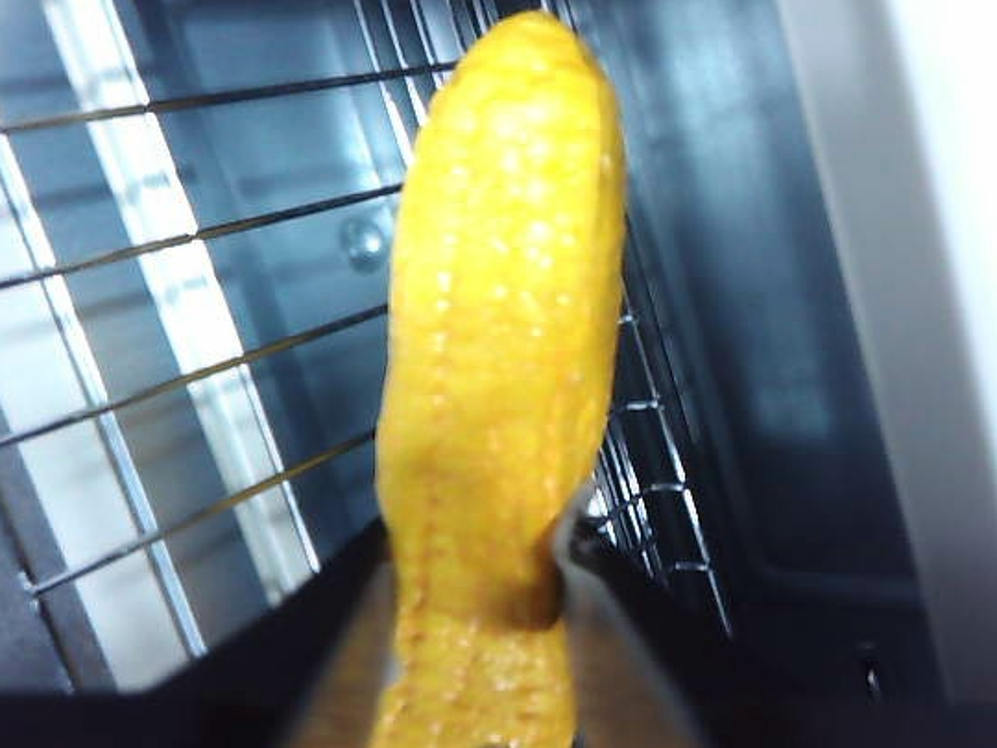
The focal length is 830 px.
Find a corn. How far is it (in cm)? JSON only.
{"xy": [506, 289], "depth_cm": 10.8}
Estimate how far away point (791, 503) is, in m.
0.27
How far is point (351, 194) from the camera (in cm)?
25.9
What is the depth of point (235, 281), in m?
0.23
